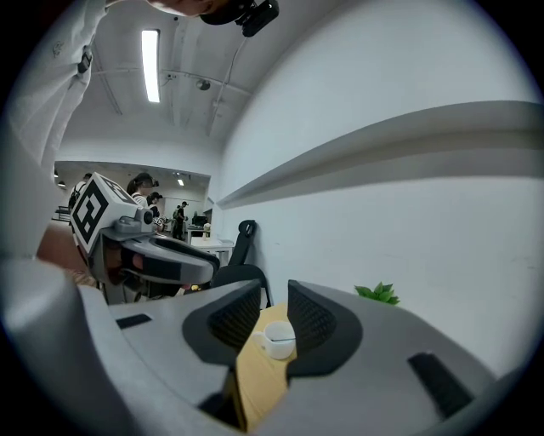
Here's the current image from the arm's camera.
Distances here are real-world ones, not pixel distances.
point (240, 160) / point (270, 286) distance = 1.46m
camera proximity point (270, 286) vs point (228, 198) = point (270, 286)
point (344, 267) compared to point (201, 124), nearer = point (344, 267)
point (240, 160)/point (240, 215) farther from lens = point (240, 215)
camera-to-point (241, 171) distance = 1.38m
straight-line distance point (201, 124) to point (240, 215) = 2.73m
